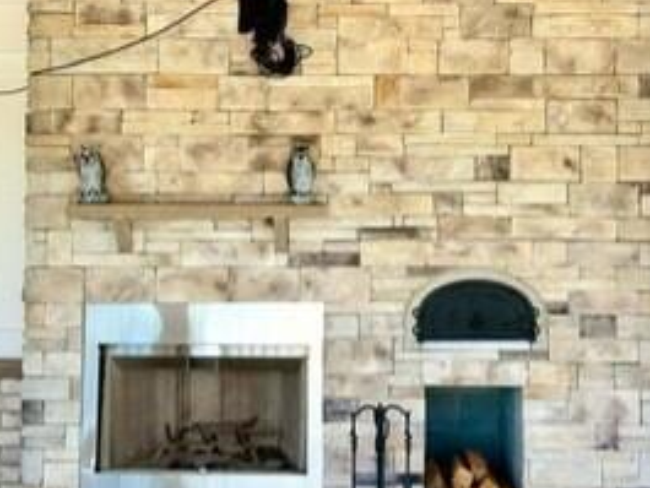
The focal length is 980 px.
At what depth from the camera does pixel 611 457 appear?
4358mm

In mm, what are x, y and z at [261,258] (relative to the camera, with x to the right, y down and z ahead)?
(-278, 59, 4395)

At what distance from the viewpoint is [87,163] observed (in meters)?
4.32

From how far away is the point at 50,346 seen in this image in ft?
14.7

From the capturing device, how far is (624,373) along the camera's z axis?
436 cm

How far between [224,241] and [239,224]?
10cm

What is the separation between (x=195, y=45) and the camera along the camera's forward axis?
173 inches

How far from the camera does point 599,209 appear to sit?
14.2ft

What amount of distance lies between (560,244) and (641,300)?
44 centimetres

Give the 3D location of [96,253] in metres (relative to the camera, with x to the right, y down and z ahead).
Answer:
(-1.01, 0.04, 4.44)

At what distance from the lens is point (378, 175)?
14.3 ft

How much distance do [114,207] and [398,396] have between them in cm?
149

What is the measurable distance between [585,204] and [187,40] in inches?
75.9

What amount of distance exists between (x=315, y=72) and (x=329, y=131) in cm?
27

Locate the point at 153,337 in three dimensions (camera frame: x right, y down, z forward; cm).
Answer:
(-75, 40, 444)

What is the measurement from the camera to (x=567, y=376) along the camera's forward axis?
436 centimetres

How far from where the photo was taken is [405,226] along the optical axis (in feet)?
14.3

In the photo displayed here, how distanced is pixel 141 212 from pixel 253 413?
106cm
